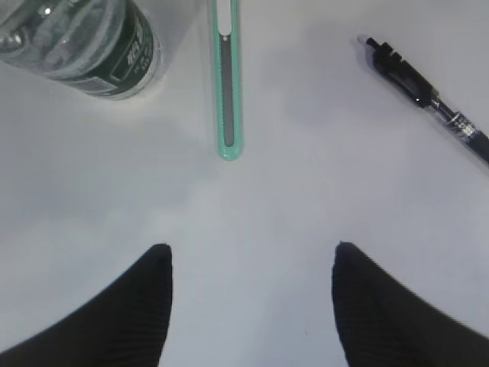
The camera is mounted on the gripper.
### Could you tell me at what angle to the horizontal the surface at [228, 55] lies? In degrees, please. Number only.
7

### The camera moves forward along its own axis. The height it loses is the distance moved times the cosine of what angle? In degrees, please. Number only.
4

